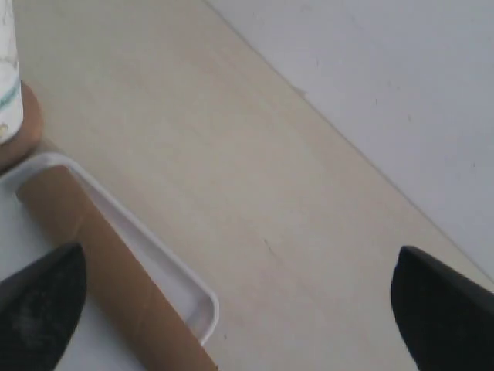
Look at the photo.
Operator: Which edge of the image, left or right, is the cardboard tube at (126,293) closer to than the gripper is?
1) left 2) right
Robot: 1) left
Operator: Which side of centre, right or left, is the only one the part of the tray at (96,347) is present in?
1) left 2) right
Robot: 1) left
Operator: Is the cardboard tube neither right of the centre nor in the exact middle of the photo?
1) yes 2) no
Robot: 1) yes
